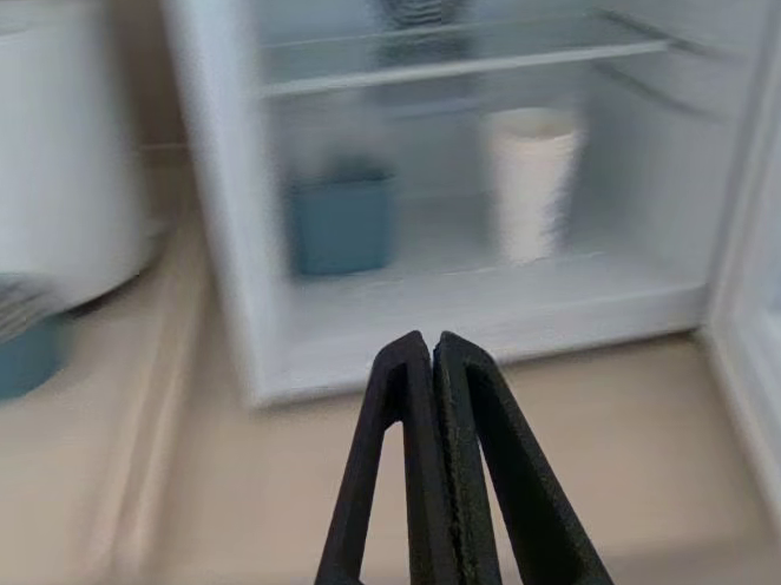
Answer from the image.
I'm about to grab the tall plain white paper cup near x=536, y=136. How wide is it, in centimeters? 5.7 centimeters
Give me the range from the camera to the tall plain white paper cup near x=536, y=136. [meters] 0.549 meters
